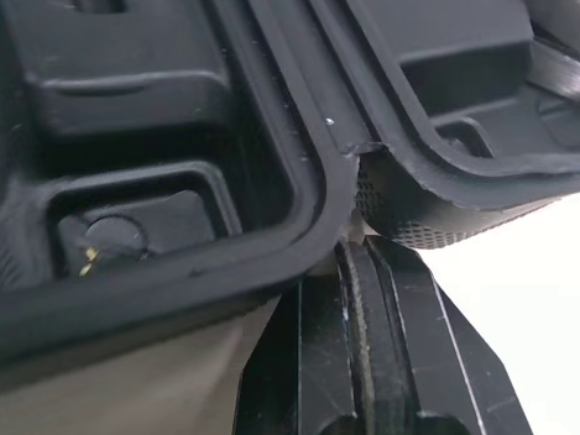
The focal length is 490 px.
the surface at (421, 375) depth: 2.3 in
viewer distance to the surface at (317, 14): 3.2 in
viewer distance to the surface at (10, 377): 2.6 in
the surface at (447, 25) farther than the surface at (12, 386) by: 0.9 in
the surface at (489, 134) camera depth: 3.8 in
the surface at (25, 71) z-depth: 3.1 in
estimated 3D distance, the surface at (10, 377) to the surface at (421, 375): 2.1 in
